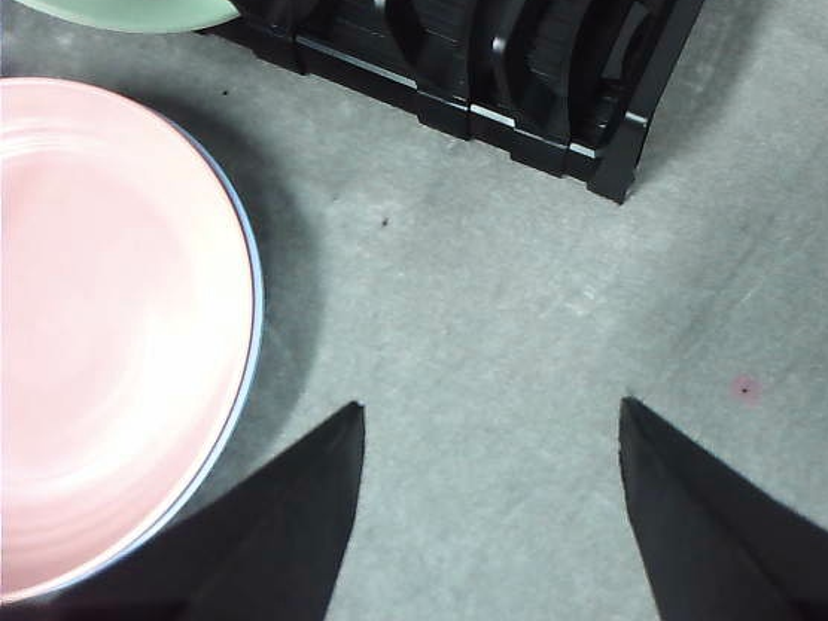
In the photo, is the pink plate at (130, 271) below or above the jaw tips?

Above.

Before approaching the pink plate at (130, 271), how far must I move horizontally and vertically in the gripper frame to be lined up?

Left: 15.3 cm, down: 3.6 cm.

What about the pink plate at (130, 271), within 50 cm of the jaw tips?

Yes.

